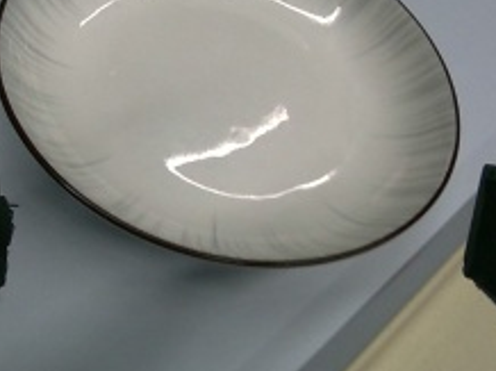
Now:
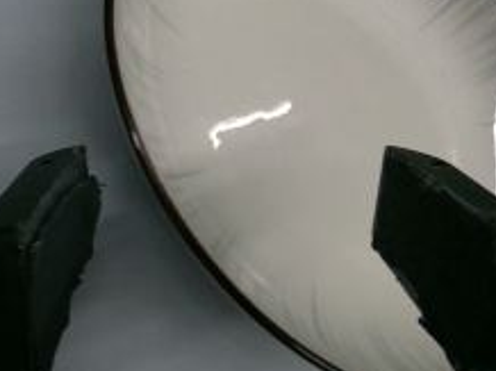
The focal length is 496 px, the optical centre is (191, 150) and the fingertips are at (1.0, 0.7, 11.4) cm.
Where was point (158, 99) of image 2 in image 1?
[53, 116]
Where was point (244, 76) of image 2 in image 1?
[134, 81]
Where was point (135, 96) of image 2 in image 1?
[30, 118]
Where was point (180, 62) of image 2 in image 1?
[74, 87]
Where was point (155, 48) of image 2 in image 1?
[46, 82]
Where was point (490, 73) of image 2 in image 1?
[351, 14]
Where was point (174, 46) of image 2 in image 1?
[66, 77]
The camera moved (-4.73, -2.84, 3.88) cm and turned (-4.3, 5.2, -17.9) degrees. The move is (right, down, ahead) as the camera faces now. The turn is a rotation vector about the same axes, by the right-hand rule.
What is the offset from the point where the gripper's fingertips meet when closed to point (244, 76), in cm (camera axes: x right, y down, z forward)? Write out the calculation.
Match in image 1: (134, 81)
Lens distortion: small
Corrected for the turn = (134, 81) rotated by (4.3, -5.2, 17.9) degrees = (118, 20)
Parallax in x = 118 − 244 = -126 px
Pixels from centre = 118 − 191 = -73 px
Depth = (focal length × move right − pixels from centre × move ahead) ÷ parallax = (496 × (-4.73) − (-73) × 3.88) ÷ (-126) = (-2346.08 − (-283.24)) ÷ (-126) = -2062.84 ÷ (-126) = 16.4 cm
Right of the camera = (x − centre x) × depth ÷ focal length = (244 − 191) × 16.4 ÷ 496 = 1.8 cm
Down from the camera = (y − centre y) × depth ÷ focal length = (76 − 150) × 16.4 ÷ 496 = -2.4 cm
From the fingertips = (right, down, depth) − fingertips = (1.8, -2.4, 16.4) − (1.0, 0.7, 11.4) = (0.8, -3.1, 5.0) cm
Between the fingers? no
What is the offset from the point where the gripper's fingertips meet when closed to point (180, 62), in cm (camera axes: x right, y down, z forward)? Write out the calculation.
Match in image 1: (74, 87)
Lens distortion: small
Corrected for the turn = (74, 87) rotated by (4.3, -5.2, 17.9) degrees = (56, 6)
Parallax in x = 56 − 180 = -124 px
Pixels from centre = 56 − 191 = -135 px
Depth = (focal length × move right − pixels from centre × move ahead) ÷ parallax = (496 × (-4.73) − (-135) × 3.88) ÷ (-124) = (-2346.08 − (-523.8)) ÷ (-124) = -1822.28 ÷ (-124) = 14.7 cm
Right of the camera = (x − centre x) × depth ÷ focal length = (180 − 191) × 14.7 ÷ 496 = -0.3 cm
Down from the camera = (y − centre y) × depth ÷ focal length = (62 − 150) × 14.7 ÷ 496 = -2.6 cm
From the fingertips = (right, down, depth) − fingertips = (-0.3, -2.6, 14.7) − (1.0, 0.7, 11.4) = (-1.3, -3.3, 3.3) cm
Between the fingers? no
